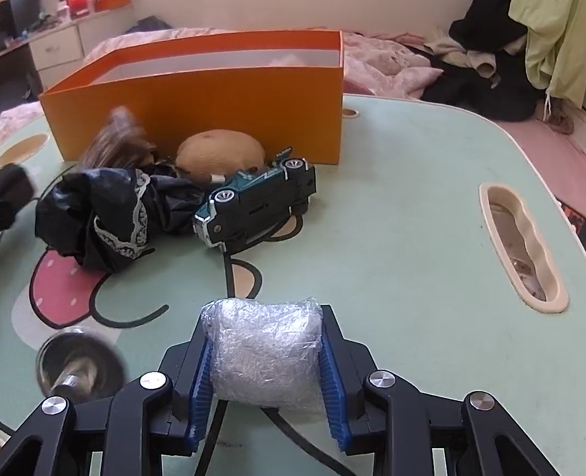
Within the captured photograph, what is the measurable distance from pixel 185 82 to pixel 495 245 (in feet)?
0.695

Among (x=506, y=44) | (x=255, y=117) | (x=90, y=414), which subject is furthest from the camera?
(x=506, y=44)

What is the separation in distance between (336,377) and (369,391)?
11mm

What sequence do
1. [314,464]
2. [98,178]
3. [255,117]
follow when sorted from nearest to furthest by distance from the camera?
[314,464]
[98,178]
[255,117]

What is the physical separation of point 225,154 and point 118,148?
2.61 inches

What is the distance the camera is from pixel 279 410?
0.385 ft

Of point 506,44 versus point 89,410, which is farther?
point 506,44

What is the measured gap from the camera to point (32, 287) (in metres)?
0.161

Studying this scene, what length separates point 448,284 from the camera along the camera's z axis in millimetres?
150

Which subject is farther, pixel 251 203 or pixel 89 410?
pixel 251 203

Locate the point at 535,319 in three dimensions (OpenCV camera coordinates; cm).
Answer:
(11.7, 4.0, 12.7)

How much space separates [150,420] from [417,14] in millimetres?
1576

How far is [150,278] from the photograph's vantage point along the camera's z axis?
16.4 cm

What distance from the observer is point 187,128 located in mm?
218

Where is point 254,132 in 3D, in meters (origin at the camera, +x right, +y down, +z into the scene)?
(-0.025, -0.070, 0.215)

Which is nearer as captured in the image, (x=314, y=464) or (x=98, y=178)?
(x=314, y=464)

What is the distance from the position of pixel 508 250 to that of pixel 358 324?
10.8 centimetres

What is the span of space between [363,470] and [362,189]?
6.17 inches

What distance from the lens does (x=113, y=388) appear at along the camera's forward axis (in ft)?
0.382

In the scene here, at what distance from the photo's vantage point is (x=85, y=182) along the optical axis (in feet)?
0.464

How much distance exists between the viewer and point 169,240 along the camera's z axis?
18.4 cm

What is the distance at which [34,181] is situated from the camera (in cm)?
23.8

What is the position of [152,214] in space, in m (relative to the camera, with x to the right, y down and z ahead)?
(-0.075, -0.012, 0.168)
